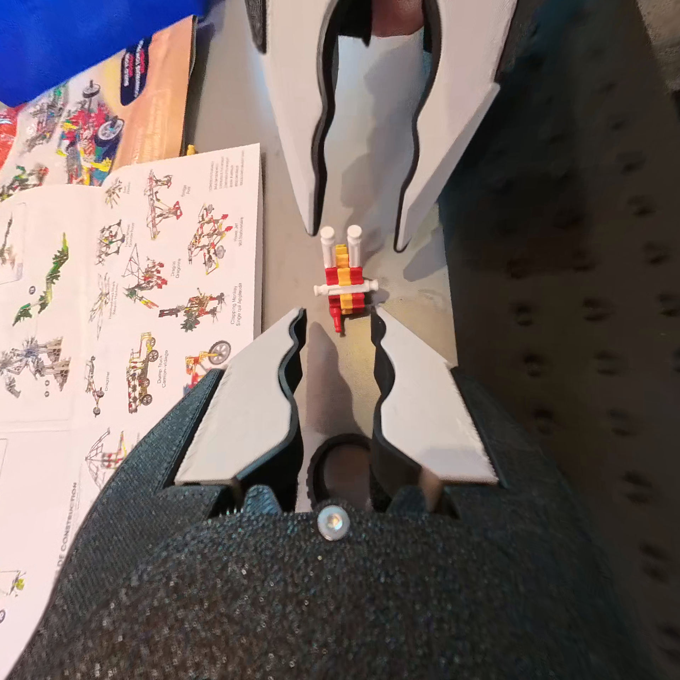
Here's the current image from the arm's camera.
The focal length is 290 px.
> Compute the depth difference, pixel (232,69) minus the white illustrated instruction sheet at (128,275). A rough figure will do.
4 centimetres.
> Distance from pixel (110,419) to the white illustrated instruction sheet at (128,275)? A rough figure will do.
9 centimetres.
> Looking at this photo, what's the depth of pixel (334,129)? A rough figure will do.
20 centimetres.
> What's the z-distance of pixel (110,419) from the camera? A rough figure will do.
17 centimetres.
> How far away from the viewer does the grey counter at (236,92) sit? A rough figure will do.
23 centimetres.
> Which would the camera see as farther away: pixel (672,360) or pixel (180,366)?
Pixel (180,366).
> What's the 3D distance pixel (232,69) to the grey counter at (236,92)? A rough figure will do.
3 centimetres.
